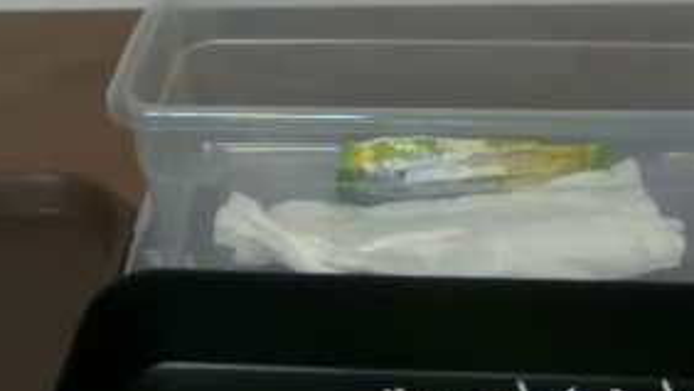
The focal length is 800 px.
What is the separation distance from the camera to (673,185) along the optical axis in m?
0.355

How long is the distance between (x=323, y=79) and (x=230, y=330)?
0.469 ft

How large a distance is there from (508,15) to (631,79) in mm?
76

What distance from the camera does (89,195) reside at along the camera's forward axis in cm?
38.8

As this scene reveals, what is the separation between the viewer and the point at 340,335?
1.023 feet

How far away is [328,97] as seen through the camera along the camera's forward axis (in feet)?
1.322

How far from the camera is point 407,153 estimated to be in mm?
388

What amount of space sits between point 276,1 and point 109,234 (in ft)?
0.446

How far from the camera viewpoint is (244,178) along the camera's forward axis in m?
0.315

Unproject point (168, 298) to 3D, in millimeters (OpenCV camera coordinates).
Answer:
(-68, 39, 304)

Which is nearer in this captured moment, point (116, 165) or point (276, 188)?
point (276, 188)

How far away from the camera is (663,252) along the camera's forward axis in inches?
13.57

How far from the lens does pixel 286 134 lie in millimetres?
294

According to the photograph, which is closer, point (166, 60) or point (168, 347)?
point (168, 347)

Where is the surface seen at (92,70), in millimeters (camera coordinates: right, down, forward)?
(-170, -84, 520)

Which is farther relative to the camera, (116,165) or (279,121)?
(116,165)

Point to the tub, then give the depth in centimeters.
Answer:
[513,50], 39.6 centimeters

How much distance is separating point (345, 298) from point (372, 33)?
14.4cm
